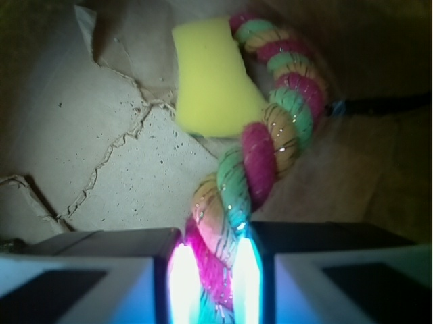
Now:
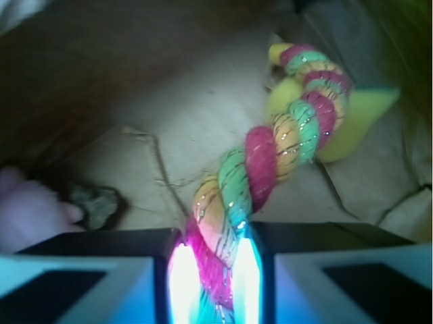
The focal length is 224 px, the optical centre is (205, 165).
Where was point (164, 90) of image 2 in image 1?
[12, 123]
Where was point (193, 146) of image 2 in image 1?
[60, 167]
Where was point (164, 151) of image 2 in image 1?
[37, 184]
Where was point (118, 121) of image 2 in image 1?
out of view
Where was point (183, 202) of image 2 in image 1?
[72, 229]
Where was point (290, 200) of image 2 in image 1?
[174, 186]
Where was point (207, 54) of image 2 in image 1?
[36, 67]
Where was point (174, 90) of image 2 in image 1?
[22, 118]
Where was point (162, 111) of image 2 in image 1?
[20, 144]
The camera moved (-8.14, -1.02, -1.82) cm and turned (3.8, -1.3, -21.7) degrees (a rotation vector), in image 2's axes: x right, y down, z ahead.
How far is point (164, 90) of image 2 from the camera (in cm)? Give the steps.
In image 1: (12, 123)
Lens distortion: too large to triangulate
Depth by eye ≈ 16.9 cm
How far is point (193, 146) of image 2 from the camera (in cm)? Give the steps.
In image 1: (60, 167)
Lens distortion: too large to triangulate
Depth by eye ≈ 16.8 cm
